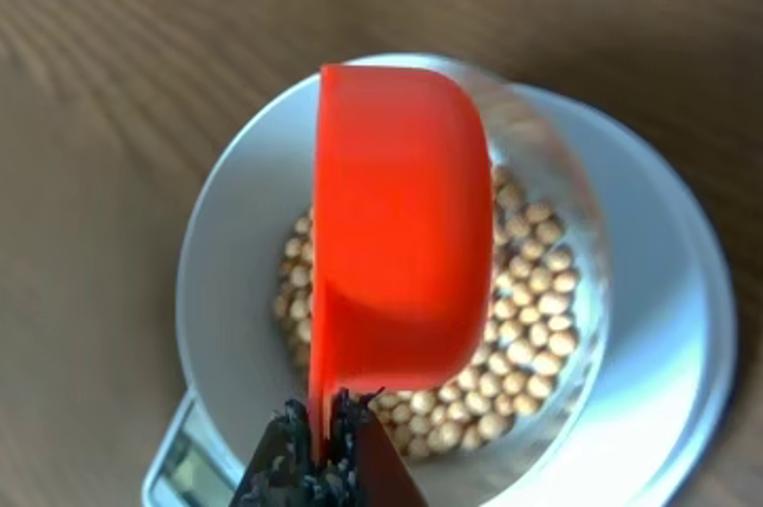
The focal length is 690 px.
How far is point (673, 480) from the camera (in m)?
0.182
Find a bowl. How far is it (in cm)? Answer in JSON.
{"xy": [256, 189], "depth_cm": 21.1}
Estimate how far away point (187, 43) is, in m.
0.341
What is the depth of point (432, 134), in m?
0.101
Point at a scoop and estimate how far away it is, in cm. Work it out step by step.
Location: (402, 151)
Opposite edges: (398, 387), (406, 68)
Size in the image = √((406 − 398)² + (387 − 68)²) = 319 px
Actual size ≈ 5.0 cm
Depth = focal length × actual size / size in the image = 690 × 5.0 / 319 = 10.8 cm
